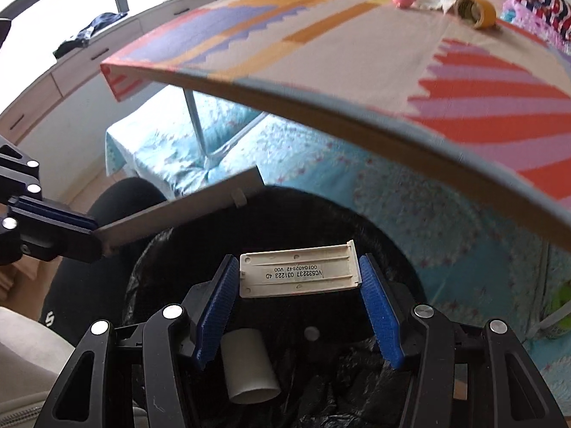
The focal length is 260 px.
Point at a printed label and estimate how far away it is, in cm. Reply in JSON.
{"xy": [297, 274], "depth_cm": 12.4}
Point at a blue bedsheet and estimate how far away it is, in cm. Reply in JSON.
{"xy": [346, 184], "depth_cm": 42.0}
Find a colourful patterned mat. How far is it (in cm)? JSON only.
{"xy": [389, 60], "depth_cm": 16.3}
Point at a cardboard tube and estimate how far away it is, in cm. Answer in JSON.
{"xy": [248, 368], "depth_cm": 24.5}
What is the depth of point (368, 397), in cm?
13.8
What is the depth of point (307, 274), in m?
0.124
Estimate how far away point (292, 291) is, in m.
0.118
